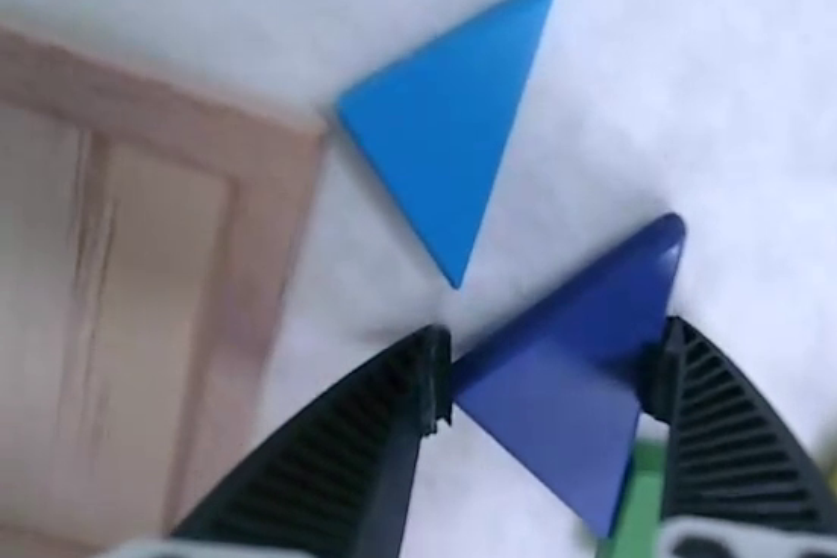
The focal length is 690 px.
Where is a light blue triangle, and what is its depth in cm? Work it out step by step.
Location: (448, 122)
Opposite edges: (354, 85), (510, 135)
Apparent size = √((510 − 354)² + (135 − 85)²) = 164 px
Physical size ≈ 2.2 cm
Depth = focal length × physical size ÷ apparent size = 690 × 2.2 ÷ 164 = 9.3 cm
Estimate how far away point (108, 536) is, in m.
0.152
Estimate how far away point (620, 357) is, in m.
0.114
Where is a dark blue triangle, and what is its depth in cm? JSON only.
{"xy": [569, 373], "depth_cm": 11.6}
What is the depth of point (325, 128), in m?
0.107
